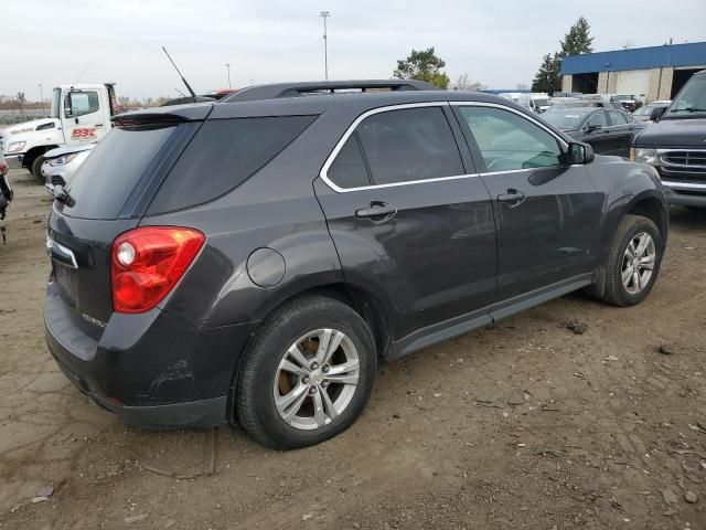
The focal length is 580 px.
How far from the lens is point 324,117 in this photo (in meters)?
2.96

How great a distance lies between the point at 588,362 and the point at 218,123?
107 inches

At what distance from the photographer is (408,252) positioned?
121 inches

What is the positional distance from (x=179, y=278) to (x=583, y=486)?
1.98m

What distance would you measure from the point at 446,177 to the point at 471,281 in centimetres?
63

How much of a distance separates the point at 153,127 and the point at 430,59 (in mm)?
55645

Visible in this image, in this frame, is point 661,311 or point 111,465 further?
point 661,311

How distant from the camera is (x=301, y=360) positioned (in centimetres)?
277

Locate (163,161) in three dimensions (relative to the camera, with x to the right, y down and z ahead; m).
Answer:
(-0.83, -0.45, 2.56)

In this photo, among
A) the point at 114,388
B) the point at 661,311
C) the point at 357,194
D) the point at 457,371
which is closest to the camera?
the point at 114,388

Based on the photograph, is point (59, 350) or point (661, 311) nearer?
point (59, 350)

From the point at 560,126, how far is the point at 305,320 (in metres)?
10.8

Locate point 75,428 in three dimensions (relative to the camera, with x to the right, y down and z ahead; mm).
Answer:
(-1526, 901, 3191)

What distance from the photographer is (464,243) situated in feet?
10.9

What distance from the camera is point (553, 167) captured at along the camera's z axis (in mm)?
3955

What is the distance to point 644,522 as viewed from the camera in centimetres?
235

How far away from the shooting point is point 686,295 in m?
4.96

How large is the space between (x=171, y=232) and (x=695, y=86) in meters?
8.09

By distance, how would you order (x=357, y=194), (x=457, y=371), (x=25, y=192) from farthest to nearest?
(x=25, y=192) > (x=457, y=371) > (x=357, y=194)

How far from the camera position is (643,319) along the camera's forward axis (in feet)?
14.6

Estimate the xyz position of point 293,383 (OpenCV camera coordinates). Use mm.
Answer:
(-287, 576, 2820)

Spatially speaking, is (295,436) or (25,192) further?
(25,192)

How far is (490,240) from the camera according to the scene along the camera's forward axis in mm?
3439
